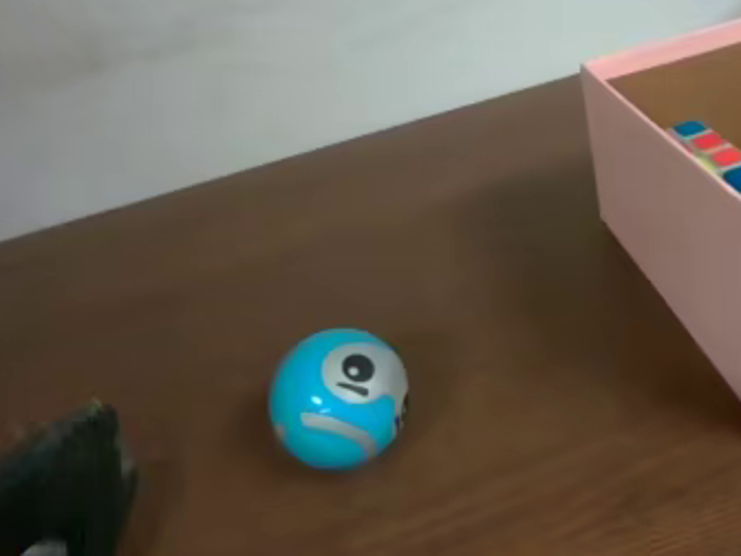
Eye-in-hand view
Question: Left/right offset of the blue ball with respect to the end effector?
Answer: left 55 millimeters

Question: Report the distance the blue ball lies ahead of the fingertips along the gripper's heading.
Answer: approximately 153 millimeters

